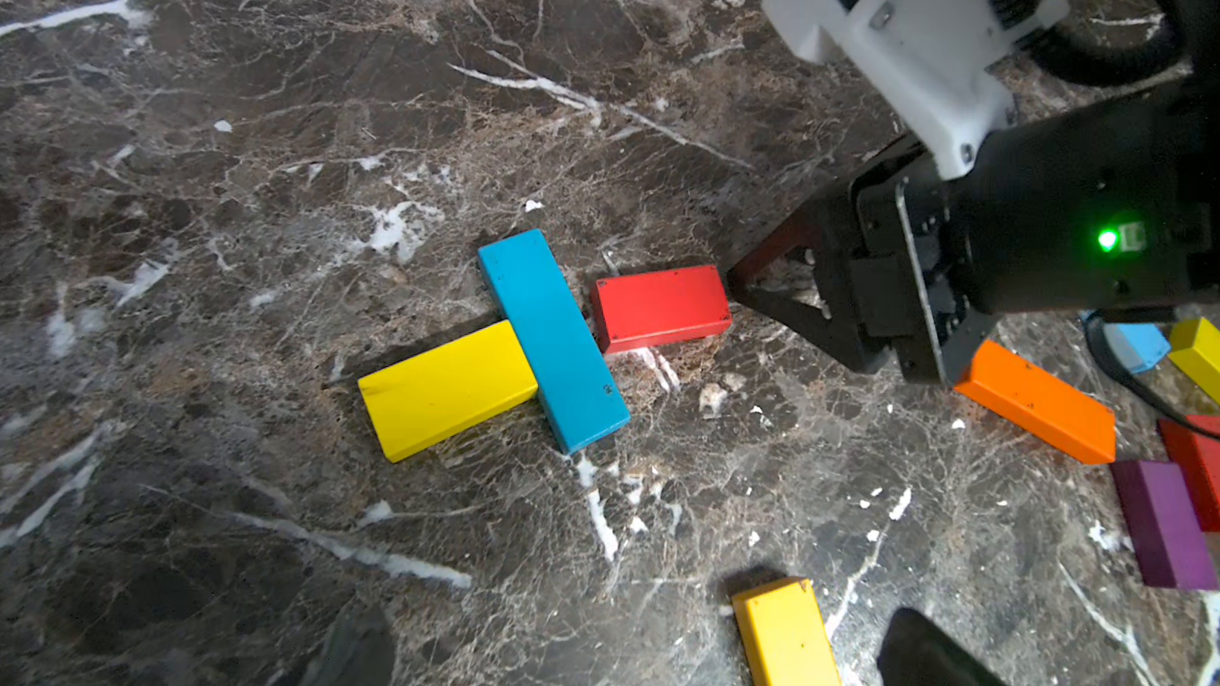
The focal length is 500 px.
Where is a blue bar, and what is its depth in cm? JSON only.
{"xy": [581, 400], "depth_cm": 20.3}
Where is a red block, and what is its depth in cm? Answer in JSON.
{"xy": [661, 307], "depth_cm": 22.5}
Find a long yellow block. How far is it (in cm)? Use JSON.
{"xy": [1206, 356], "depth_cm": 30.4}
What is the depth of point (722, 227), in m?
0.266
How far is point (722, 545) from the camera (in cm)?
21.2
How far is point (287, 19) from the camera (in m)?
0.244
